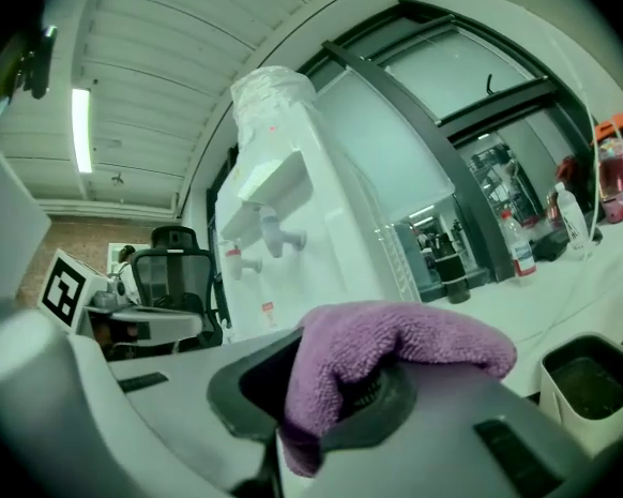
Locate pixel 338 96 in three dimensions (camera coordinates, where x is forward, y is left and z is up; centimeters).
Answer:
(90.3, -18.4, 109.9)

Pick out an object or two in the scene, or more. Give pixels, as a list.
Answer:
- cloth (389, 346)

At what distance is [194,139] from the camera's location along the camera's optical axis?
1716mm

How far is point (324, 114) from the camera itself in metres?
0.983

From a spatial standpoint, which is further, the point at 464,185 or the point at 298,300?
the point at 464,185

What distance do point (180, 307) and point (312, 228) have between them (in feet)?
3.436

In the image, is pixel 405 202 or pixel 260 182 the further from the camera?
pixel 405 202

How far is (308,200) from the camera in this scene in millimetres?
207

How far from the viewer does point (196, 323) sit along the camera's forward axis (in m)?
0.161

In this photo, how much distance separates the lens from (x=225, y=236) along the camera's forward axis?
1.039 feet

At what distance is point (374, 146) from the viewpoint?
2.528ft

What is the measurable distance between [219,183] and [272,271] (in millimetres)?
2682

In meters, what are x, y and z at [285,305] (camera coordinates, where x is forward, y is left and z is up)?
(0.232, 0.039, -0.084)

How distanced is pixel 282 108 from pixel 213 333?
120.7 cm

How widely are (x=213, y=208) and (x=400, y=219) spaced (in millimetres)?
2620

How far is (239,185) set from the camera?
0.849 ft

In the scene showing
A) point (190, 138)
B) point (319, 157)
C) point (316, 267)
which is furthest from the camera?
point (190, 138)

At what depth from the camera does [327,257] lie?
0.185 m
